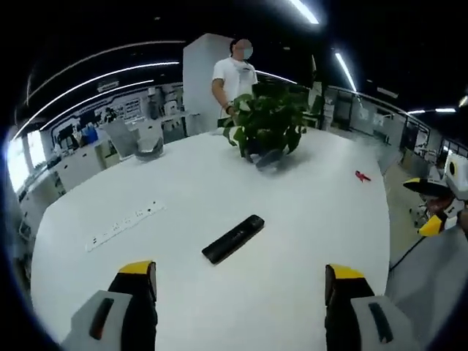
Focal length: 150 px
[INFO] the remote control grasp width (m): 0.04
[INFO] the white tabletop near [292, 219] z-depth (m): 0.36
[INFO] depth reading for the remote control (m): 0.31
